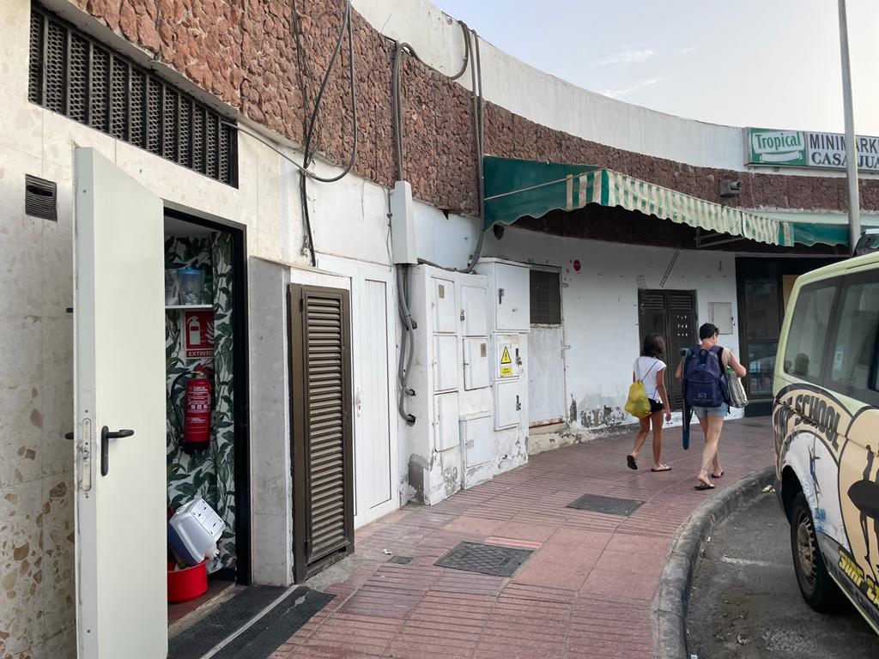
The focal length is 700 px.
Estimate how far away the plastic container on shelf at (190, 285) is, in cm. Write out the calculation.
Opposite edges: (190, 267), (190, 305)
True size ≈ 26.6 cm
Size in pixels = 305 - 267 = 38 px
Distance = focal length · true size / size in pixels = 700 · 26.6 / 38 = 490.0 cm
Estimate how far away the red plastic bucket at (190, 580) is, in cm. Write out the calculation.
Opposite edges: (174, 563), (174, 603)
True size ≈ 25.1 cm
Size in pixels = 603 - 563 = 40 px
Distance = focal length · true size / size in pixels = 700 · 25.1 / 40 = 439.2 cm
